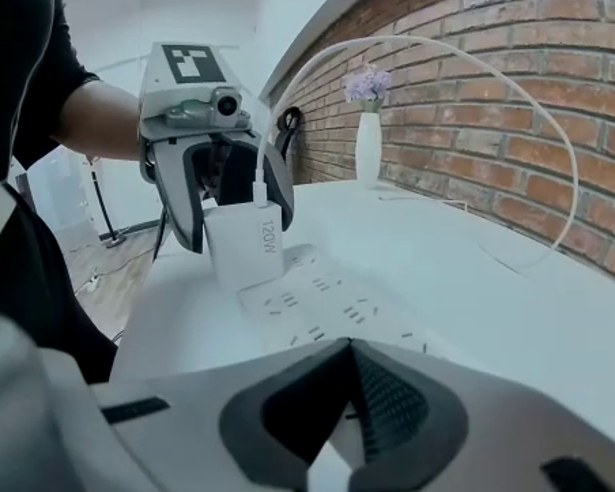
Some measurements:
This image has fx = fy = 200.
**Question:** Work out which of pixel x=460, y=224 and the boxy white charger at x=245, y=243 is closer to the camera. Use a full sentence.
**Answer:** Between pixel x=460, y=224 and the boxy white charger at x=245, y=243, the one more in the foreground is the boxy white charger at x=245, y=243.

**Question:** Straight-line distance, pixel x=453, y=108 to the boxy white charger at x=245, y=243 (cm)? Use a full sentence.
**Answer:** The Euclidean distance from pixel x=453, y=108 to the boxy white charger at x=245, y=243 measures 52.8 cm.

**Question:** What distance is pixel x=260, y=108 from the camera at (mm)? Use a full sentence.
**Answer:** Seen from the camera, pixel x=260, y=108 lies at a depth of 2186 mm.

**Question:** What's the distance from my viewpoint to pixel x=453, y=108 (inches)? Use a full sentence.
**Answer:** From where the picture was taken, pixel x=453, y=108 is about 13.6 in away.

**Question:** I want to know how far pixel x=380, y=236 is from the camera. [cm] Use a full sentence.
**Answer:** The depth of pixel x=380, y=236 is 31.0 cm.

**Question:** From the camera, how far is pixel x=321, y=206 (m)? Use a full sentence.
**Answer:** The range from the camera to pixel x=321, y=206 is 0.458 m.

